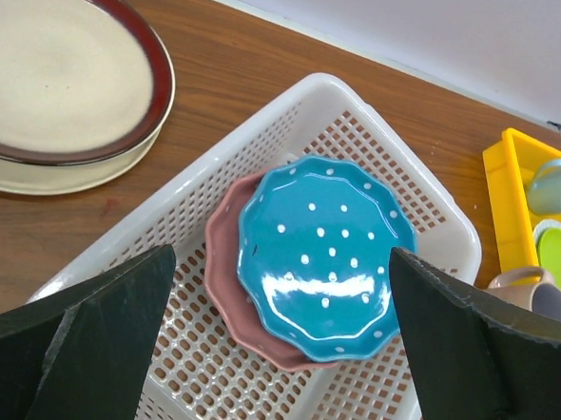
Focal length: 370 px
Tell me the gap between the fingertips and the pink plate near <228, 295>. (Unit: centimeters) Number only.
18.6
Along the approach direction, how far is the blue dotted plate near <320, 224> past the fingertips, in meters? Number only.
0.144
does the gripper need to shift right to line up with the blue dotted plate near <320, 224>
yes
